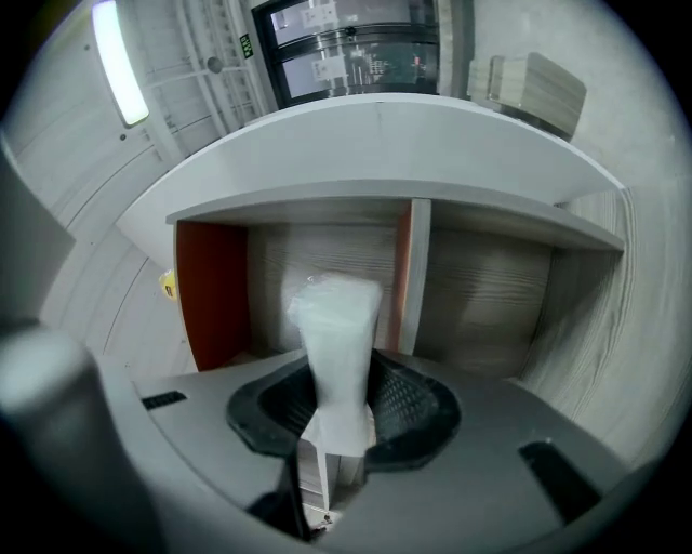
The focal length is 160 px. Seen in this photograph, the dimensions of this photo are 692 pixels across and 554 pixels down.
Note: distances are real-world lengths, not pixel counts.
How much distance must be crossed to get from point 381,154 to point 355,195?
0.175m

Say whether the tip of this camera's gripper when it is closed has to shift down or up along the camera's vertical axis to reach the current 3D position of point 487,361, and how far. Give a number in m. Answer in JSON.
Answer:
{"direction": "down", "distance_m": 0.101}

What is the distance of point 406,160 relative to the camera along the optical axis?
0.205 meters

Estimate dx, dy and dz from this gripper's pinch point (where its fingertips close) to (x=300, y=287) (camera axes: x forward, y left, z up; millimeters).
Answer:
(157, 69, 28)

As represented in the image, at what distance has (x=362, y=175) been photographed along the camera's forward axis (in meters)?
0.220

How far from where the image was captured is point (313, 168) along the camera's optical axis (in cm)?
22.8

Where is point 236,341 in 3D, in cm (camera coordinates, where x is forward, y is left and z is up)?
(25.8, 20.5, -13.0)

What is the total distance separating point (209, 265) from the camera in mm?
203

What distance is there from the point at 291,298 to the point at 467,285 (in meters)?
0.278

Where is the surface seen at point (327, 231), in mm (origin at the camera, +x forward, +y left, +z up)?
(241, 29, 62)

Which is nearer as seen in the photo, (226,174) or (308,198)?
(308,198)

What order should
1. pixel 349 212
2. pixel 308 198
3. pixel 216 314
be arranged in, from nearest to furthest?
pixel 308 198
pixel 349 212
pixel 216 314

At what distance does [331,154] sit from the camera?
0.723 feet

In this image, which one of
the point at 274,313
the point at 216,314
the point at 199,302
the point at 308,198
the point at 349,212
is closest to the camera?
the point at 308,198

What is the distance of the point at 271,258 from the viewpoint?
0.879ft

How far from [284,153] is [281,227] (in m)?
0.120

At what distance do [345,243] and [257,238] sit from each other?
0.161 meters

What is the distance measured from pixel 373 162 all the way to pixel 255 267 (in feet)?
0.871

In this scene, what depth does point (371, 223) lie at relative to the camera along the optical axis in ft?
0.690

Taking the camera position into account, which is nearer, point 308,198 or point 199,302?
point 308,198

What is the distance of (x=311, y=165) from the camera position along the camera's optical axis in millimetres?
226

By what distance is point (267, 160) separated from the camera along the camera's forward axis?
219mm

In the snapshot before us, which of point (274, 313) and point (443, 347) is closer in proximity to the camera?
point (443, 347)

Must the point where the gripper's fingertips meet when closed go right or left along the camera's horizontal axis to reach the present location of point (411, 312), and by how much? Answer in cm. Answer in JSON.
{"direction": "right", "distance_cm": 4.8}

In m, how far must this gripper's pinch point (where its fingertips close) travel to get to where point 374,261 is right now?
0.151

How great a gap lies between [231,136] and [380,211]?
0.287 meters

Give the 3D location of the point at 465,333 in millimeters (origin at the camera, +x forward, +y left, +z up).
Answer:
(212, -185, -96)
